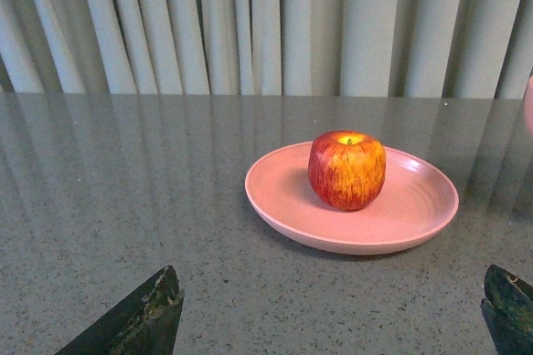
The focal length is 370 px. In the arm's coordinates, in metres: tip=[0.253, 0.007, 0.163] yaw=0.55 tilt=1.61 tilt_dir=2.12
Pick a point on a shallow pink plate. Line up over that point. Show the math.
Shallow pink plate: at (411, 221)
Where the gripper would land: below the image
Gap right in the image ~ 0.102 m
Gap up in the image ~ 0.198 m
Image right, in the arm's axes = (cos(yaw), sin(yaw)) = (cos(0.55), sin(0.55)) = (0.853, 0.523)
Image up, in the arm's axes = (-sin(yaw), cos(yaw)) = (-0.523, 0.853)
Move = gap right * image right + gap up * image up = 0.102 * (0.853, 0.523) + 0.198 * (-0.523, 0.853) = (-0.017, 0.222) m
Target = tip + move = (0.253, 0.007) + (-0.017, 0.222) = (0.236, 0.229) m
Distance to move = sqrt((-0.017)**2 + 0.222**2) = 0.223 m
Lined up before moving (within 0.02 m)? 0.223 >= 0.02, so no
